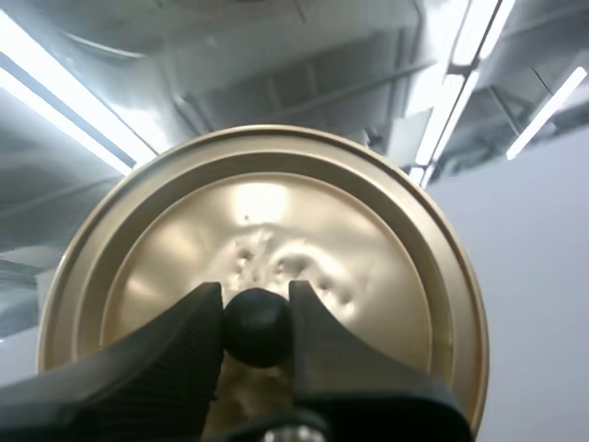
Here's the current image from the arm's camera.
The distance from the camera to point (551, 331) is 0.33 meters.
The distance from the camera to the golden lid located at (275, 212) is 0.16 meters.
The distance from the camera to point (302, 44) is 1.61 meters.
